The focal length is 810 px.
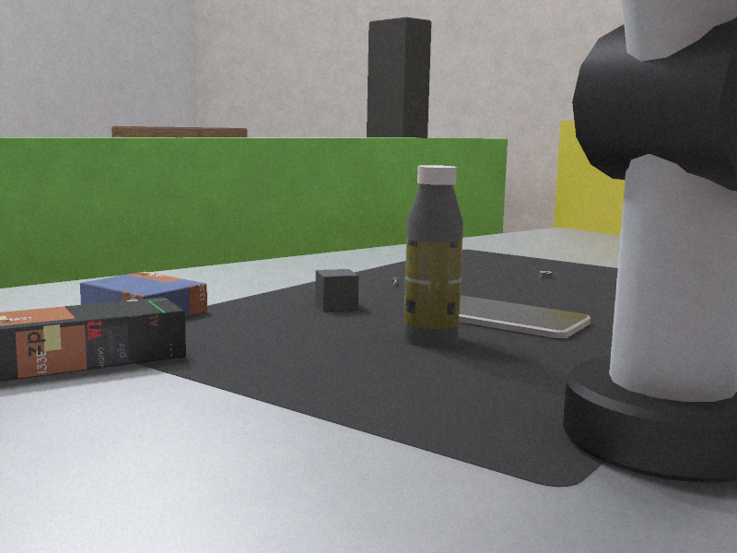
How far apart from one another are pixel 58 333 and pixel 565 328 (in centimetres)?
39.1

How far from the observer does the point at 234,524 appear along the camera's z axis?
0.35 metres

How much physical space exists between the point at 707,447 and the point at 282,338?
348 mm

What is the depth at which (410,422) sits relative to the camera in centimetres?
47.8

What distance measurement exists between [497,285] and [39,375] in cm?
49.8

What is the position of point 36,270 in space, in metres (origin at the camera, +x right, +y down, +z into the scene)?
(-0.400, -0.007, 0.978)

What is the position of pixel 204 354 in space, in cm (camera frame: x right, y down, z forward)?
(-12.2, 5.8, 60.6)

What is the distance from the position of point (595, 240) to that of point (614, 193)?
10.7 centimetres

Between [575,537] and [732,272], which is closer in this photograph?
[575,537]

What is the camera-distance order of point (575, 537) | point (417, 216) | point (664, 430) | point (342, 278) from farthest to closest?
point (342, 278), point (417, 216), point (664, 430), point (575, 537)

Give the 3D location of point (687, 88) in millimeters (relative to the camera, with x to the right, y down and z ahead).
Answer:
(148, -87, 378)

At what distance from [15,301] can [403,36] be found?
1.55m

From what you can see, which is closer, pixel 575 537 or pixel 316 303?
pixel 575 537

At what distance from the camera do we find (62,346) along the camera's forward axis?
1.807 ft

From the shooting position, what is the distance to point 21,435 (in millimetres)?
448

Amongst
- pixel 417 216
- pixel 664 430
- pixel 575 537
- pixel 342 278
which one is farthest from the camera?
pixel 342 278

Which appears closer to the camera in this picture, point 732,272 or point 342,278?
point 732,272

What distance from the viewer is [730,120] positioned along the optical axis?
367 mm

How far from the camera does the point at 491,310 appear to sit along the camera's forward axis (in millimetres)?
731

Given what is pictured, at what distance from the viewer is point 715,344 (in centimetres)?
41.4

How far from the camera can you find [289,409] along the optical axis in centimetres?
49.6

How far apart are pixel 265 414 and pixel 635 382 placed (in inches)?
8.37

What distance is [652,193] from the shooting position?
412 millimetres
